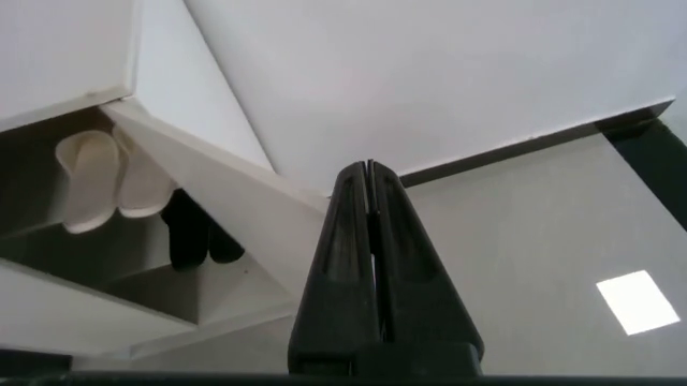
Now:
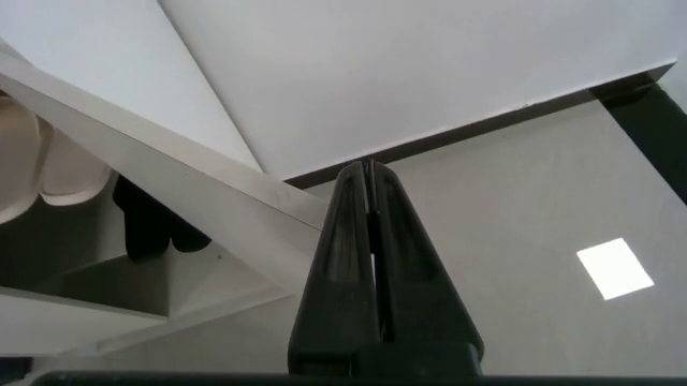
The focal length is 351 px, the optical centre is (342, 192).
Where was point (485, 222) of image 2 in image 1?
[493, 246]
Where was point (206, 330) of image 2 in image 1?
[230, 340]
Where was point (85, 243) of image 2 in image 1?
[134, 253]
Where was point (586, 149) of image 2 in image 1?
[591, 180]
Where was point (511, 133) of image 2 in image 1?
[518, 163]
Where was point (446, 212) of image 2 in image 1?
[456, 236]
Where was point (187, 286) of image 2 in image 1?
[215, 297]
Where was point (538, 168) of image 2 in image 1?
[544, 197]
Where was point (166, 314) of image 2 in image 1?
[196, 322]
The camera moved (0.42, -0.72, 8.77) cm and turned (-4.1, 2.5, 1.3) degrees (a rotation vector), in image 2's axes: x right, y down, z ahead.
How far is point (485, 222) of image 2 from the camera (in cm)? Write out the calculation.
Match in image 1: (493, 246)
Lens distortion: small
Without the rotation = (493, 246) rotated by (4.1, -2.5, -1.3) degrees = (475, 217)
Shift in x = 475 - 485 = -10 px
Pixels from centre = 475 - 342 = 133 px
Depth = (focal length * move right - pixels from centre * move ahead) / shift = (351 * 0.42 - 133 * 8.77) / (-10) = (147.42 - 1166.41) / (-10) = -1018.99 / (-10) = 101.9 cm
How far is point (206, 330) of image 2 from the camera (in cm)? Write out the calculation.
Match in image 1: (230, 340)
Lens distortion: small
Without the rotation = (230, 340) rotated by (4.1, -2.5, -1.3) degrees = (219, 316)
Shift in y = 316 - 330 = -14 px
Pixels from centre = 316 - 192 = 124 px
Depth = (focal length * move down - pixels from centre * move ahead) / shift = (351 * (-0.72) - 124 * 8.77) / (-14) = (-252.72 - 1087.48) / (-14) = -1340.2 / (-14) = 95.7 cm
